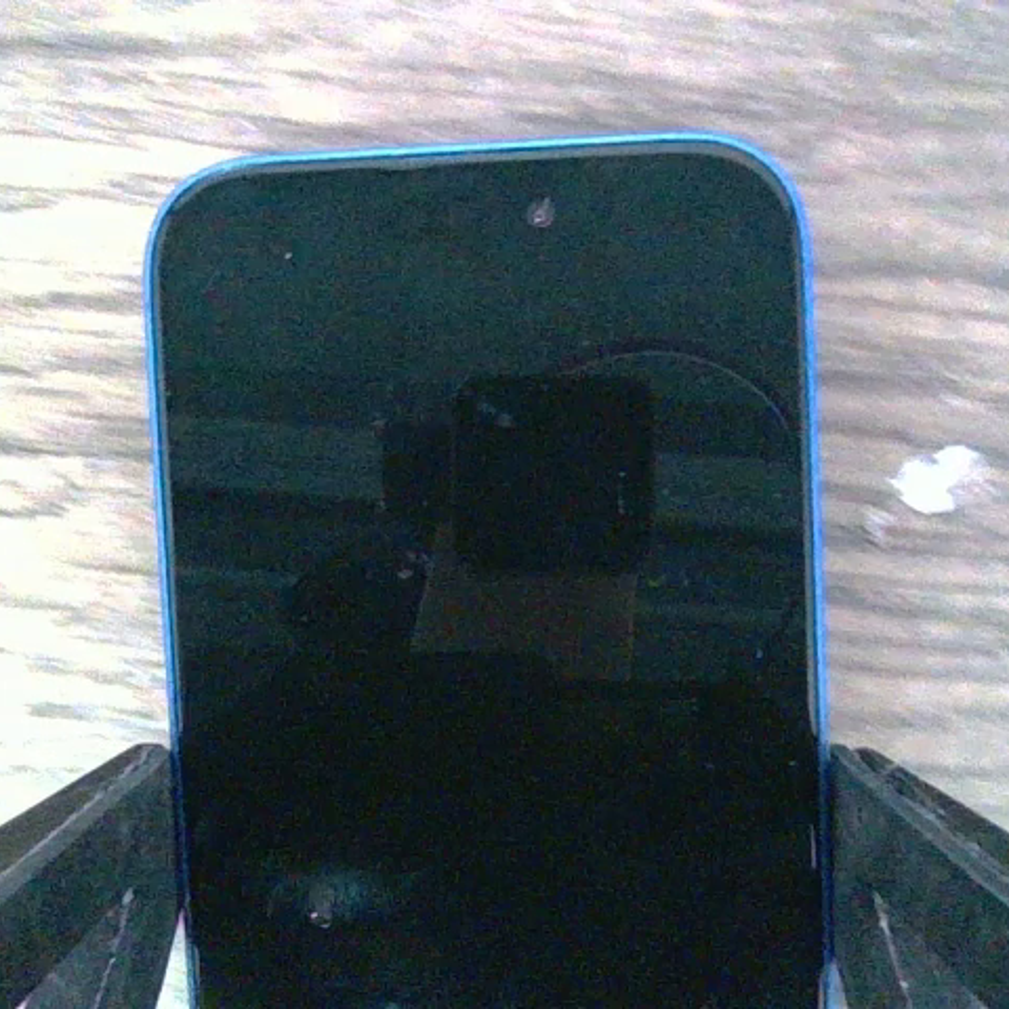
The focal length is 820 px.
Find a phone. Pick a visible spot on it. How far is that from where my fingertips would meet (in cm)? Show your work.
Where the fingertips would meet: at (503, 800), depth ~ 9.5 cm
Phone: at (486, 419), depth ~ 8.9 cm
Ahead = object depth - fingertip depth = 8.9 - 9.5 = -0.6 cm
Right of the fingertips ~ -0.2 cm
Down from the fingertips ~ -4.4 cm
Total distance = sqrt(ahead**2 + right**2 + down**2) = sqrt((-0.6)**2 + (-0.2)**2 + (-4.4)**2) = 4.4 cm
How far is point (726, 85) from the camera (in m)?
0.097
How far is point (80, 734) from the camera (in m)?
0.098
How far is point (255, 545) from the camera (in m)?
0.089
